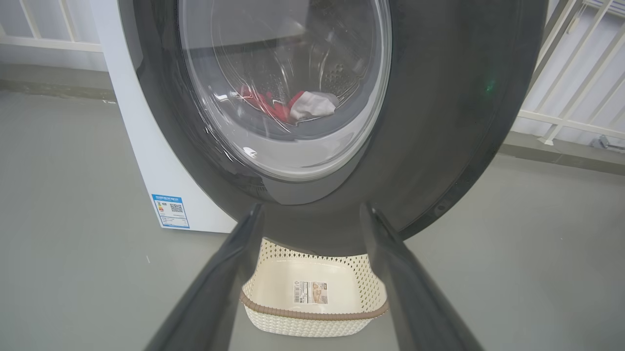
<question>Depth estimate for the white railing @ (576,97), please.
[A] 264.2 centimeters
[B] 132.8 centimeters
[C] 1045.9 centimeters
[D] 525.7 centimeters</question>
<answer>[B]</answer>
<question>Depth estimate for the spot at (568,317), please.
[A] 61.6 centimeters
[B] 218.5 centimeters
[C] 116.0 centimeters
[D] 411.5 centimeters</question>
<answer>[A]</answer>
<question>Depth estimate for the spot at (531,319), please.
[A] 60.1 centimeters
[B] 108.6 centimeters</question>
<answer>[A]</answer>
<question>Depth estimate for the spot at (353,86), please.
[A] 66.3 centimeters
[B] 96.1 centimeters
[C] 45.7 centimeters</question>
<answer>[C]</answer>
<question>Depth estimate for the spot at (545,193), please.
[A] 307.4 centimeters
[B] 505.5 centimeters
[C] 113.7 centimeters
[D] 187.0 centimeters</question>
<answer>[C]</answer>
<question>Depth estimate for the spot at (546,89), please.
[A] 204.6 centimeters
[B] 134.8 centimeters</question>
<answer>[B]</answer>
